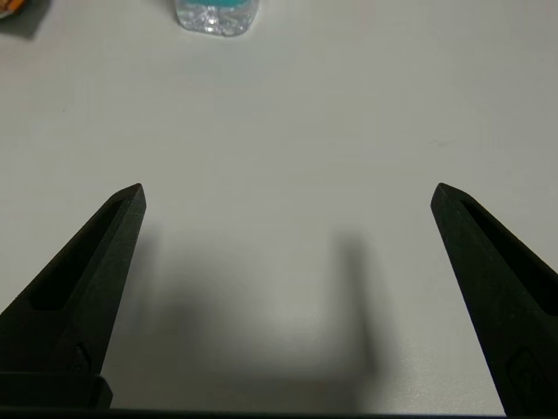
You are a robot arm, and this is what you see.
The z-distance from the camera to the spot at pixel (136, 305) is 16.7cm.
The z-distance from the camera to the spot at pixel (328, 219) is 19.8cm.
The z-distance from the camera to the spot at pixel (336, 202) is 20.4cm.
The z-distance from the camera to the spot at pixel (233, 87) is 24.8cm.
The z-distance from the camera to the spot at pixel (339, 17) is 29.8cm.
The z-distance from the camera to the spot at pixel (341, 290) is 17.8cm.
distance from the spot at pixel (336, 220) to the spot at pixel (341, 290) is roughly 3.7cm
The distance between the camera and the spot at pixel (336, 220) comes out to 19.8cm.
